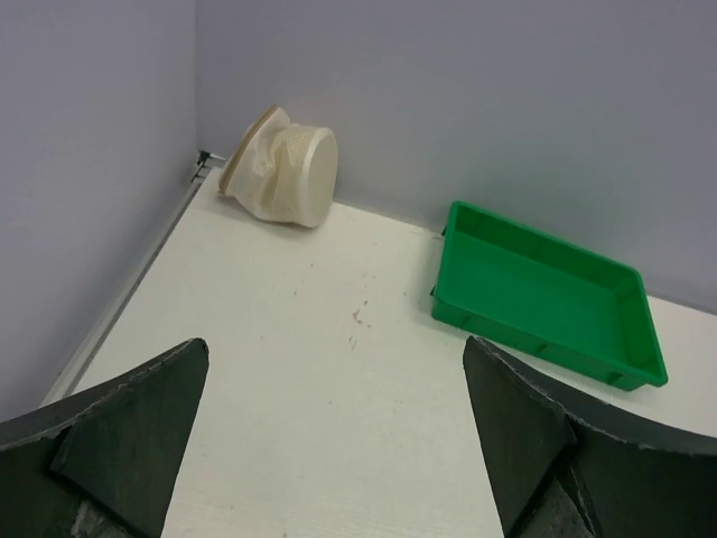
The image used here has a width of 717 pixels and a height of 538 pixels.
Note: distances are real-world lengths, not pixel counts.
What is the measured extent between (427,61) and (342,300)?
0.370 metres

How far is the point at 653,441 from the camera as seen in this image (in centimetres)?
6.6

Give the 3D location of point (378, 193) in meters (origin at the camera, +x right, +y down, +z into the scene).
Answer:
(0.023, -0.147, 0.810)

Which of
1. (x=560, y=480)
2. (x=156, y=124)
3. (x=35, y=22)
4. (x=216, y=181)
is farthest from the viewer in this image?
(x=216, y=181)

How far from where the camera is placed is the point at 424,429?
557 millimetres

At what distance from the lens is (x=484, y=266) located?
0.779 metres

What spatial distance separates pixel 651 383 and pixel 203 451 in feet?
2.041

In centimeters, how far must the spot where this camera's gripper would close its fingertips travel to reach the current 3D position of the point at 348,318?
49.0

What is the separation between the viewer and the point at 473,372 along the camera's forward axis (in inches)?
5.52

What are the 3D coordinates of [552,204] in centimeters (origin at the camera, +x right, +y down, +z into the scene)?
(33.4, -12.1, 77.6)

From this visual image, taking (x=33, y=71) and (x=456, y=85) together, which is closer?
(x=33, y=71)

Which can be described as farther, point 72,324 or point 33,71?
point 72,324

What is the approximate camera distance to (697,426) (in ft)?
2.224

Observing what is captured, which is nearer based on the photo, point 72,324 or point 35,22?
point 35,22

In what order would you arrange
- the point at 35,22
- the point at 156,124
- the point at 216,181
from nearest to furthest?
1. the point at 35,22
2. the point at 156,124
3. the point at 216,181

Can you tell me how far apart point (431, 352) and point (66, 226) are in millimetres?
480

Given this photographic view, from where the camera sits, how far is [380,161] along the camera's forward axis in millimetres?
762

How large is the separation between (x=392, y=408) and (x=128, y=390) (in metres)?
0.500

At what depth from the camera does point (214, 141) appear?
2.550ft

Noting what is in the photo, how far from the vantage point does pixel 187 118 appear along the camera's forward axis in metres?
0.713

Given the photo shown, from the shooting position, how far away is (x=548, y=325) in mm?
728

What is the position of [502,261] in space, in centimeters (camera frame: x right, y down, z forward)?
(25.1, -2.0, 80.0)

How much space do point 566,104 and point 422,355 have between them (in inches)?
16.88

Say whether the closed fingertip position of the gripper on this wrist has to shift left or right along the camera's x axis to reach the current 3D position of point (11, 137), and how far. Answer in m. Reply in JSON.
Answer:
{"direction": "left", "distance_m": 0.282}

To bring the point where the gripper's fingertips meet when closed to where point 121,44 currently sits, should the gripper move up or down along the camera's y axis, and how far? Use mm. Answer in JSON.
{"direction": "up", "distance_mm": 271}

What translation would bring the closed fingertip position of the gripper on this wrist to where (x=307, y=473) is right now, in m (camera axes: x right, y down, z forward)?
(-0.057, 0.201, 0.340)

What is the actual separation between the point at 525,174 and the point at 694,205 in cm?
29.3
